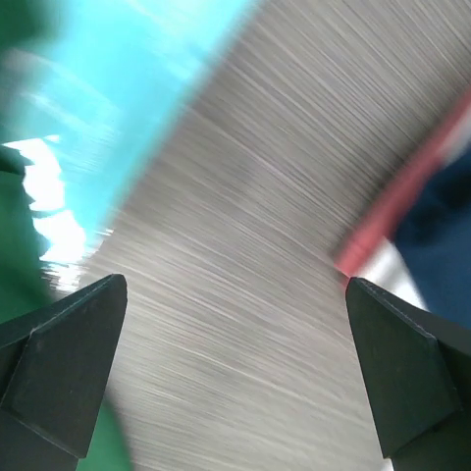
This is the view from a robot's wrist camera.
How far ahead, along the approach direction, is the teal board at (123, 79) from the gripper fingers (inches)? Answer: 4.0 inches
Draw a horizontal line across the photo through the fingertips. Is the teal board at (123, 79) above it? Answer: Yes
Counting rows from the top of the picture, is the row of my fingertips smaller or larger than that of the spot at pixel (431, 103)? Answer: Larger
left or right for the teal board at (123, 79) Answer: Left
